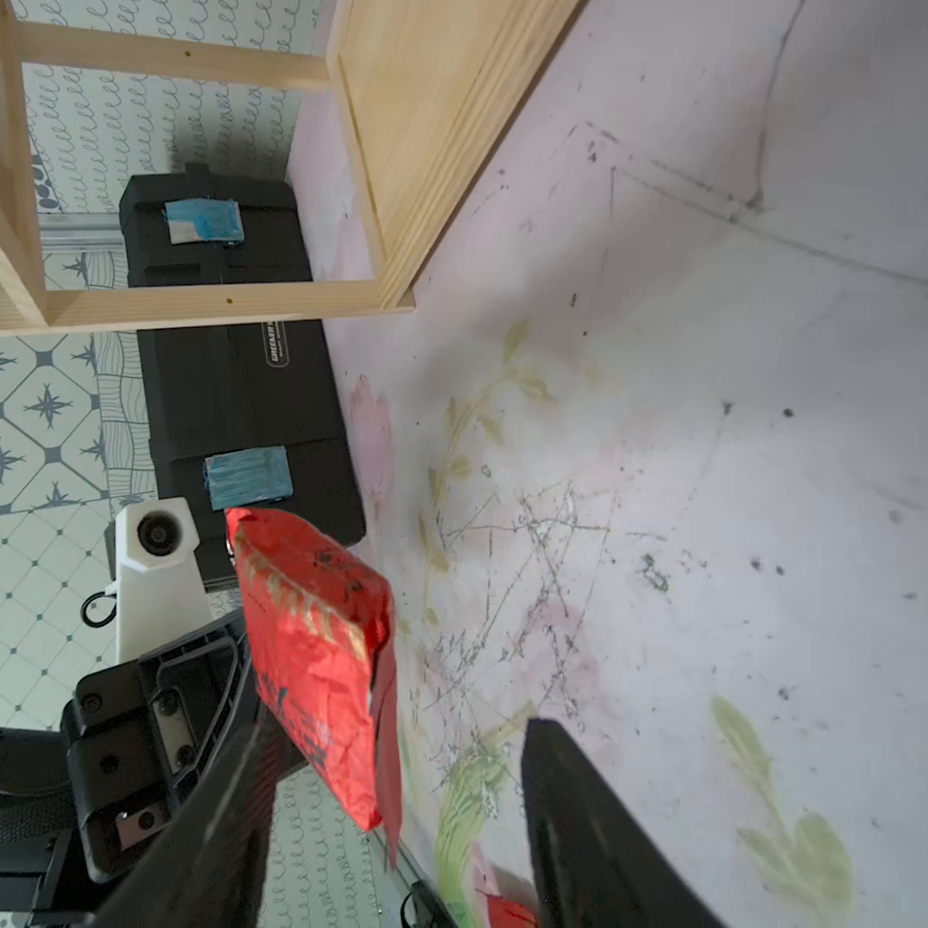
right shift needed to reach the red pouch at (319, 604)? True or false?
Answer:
False.
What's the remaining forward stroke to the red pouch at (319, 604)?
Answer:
3.3 cm.
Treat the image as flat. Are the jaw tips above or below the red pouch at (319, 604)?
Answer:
Below.
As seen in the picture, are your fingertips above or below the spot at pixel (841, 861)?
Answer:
Above.
